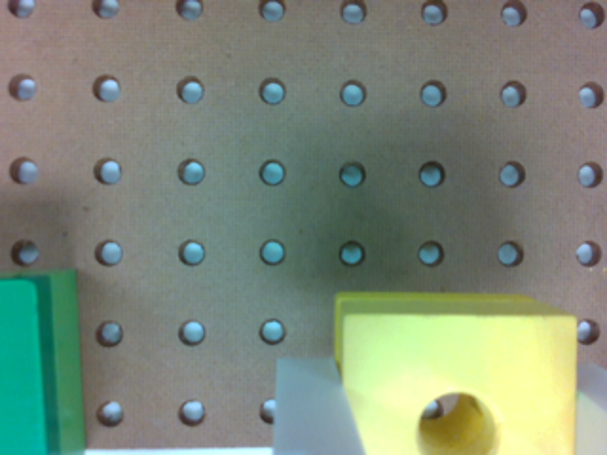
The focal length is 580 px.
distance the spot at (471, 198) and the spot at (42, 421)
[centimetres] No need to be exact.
14 centimetres.
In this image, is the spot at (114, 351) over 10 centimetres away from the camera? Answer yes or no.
Yes.
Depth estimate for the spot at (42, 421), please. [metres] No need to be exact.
0.15 metres.
